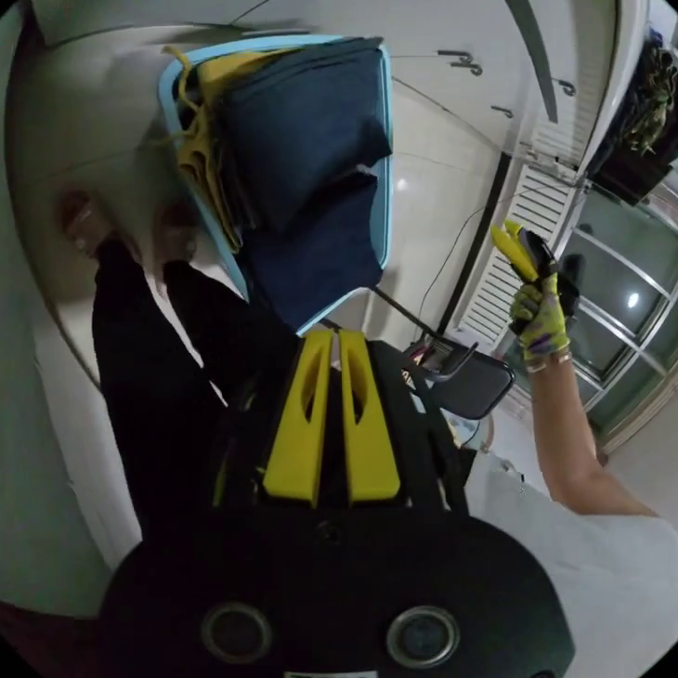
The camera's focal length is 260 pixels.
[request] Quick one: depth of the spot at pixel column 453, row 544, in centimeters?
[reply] The spot at pixel column 453, row 544 lies at roughly 4.4 cm from the camera.
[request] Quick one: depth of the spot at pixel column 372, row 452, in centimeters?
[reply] The spot at pixel column 372, row 452 lies at roughly 7.1 cm from the camera.
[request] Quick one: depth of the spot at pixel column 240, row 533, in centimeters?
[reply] The spot at pixel column 240, row 533 lies at roughly 4.6 cm from the camera.
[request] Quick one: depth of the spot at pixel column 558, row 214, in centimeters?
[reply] The spot at pixel column 558, row 214 lies at roughly 182.0 cm from the camera.
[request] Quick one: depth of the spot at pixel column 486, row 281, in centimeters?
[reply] The spot at pixel column 486, row 281 lies at roughly 270.2 cm from the camera.
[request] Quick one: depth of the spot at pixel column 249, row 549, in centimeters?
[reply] The spot at pixel column 249, row 549 lies at roughly 4.3 cm from the camera.
